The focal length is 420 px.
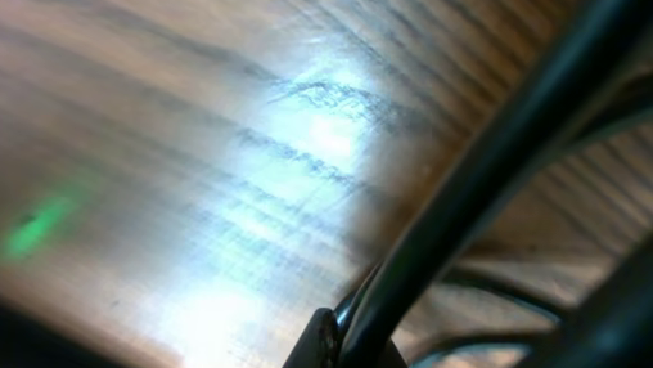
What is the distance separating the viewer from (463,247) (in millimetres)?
84

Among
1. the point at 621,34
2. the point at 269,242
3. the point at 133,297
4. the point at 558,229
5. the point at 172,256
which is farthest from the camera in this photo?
the point at 133,297

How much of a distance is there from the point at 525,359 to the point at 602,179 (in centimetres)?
5.9

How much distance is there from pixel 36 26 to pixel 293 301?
0.089 metres

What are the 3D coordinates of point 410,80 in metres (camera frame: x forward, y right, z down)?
(0.066, 0.013, -0.017)

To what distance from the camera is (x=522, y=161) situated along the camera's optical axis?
67 millimetres

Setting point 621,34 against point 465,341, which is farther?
point 465,341

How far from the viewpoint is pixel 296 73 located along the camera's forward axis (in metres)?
0.072

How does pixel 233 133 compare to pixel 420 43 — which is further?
pixel 233 133

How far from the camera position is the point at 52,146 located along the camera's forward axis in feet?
0.359

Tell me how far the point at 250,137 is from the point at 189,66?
0.017 m

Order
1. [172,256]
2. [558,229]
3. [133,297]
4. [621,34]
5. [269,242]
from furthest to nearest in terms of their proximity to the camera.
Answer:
[133,297]
[172,256]
[269,242]
[558,229]
[621,34]

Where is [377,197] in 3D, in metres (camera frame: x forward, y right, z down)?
(0.085, 0.010, 0.003)

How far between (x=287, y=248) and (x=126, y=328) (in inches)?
4.45

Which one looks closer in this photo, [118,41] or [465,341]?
[118,41]

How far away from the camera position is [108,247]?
5.38 inches

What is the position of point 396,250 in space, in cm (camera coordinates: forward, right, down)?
(8.8, 1.5, 1.4)

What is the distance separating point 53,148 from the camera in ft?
0.361

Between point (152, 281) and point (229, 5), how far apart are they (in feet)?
0.344

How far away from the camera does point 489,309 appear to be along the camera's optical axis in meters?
0.096

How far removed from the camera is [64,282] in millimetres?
167

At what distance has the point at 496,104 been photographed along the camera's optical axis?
6.4 cm

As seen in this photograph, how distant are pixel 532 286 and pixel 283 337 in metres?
0.084
